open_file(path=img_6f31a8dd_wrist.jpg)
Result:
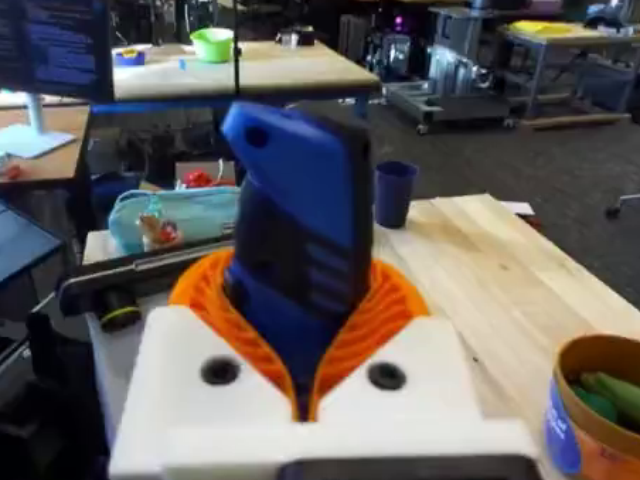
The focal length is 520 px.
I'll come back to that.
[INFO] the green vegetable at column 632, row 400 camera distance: 1.7 feet
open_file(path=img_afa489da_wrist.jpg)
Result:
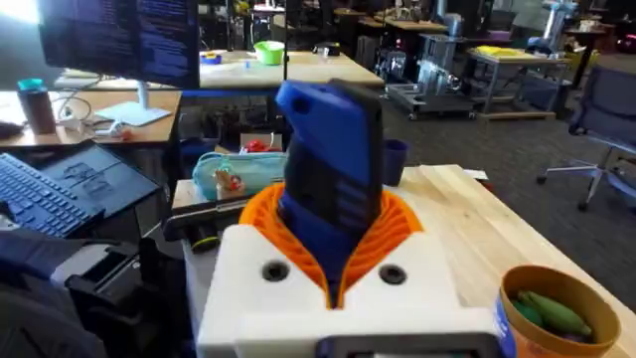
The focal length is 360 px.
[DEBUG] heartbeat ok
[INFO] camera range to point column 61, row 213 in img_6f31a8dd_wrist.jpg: 5.1 feet
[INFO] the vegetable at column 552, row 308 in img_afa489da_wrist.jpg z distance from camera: 1.7 feet
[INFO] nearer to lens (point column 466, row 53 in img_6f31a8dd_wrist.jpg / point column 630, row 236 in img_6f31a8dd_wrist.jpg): Point column 630, row 236 in img_6f31a8dd_wrist.jpg
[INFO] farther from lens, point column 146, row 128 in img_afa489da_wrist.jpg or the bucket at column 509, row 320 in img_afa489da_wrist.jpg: Point column 146, row 128 in img_afa489da_wrist.jpg
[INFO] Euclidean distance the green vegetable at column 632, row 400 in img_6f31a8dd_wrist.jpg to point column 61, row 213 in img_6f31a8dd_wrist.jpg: 5.0 feet
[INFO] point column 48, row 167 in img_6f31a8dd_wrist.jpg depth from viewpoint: 4.4 feet
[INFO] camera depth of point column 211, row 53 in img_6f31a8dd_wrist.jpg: 8.2 feet
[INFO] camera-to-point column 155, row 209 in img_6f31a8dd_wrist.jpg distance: 2.6 feet
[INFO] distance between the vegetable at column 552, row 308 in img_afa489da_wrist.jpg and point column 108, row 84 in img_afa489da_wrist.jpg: 6.7 feet
